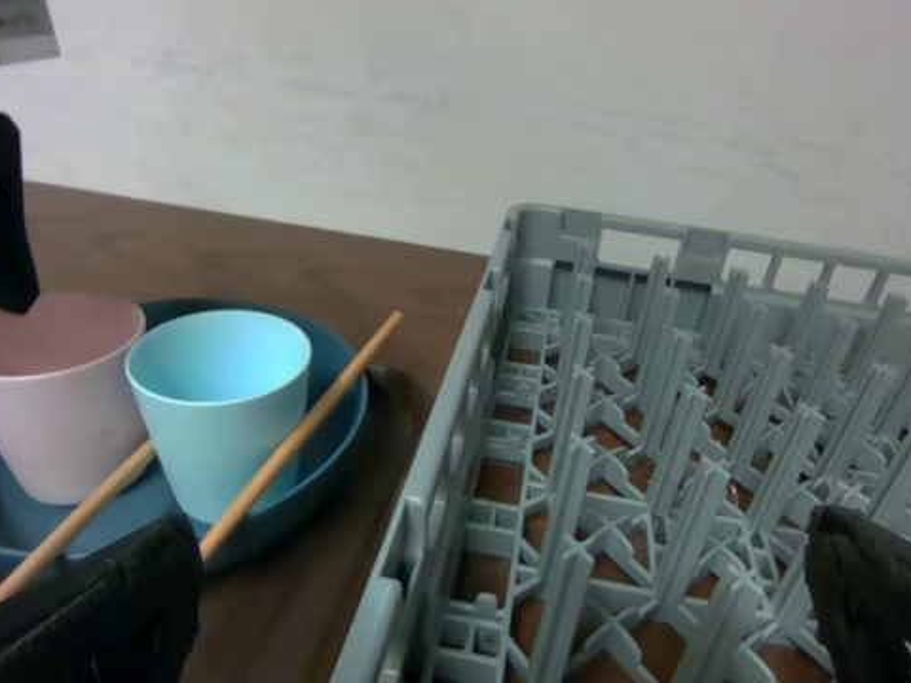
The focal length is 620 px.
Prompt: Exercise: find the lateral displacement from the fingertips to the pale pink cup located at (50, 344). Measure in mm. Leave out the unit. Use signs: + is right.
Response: -213

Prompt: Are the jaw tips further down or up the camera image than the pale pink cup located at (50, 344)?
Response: down

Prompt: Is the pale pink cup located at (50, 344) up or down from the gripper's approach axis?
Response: down

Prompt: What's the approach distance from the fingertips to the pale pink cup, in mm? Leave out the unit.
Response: 192

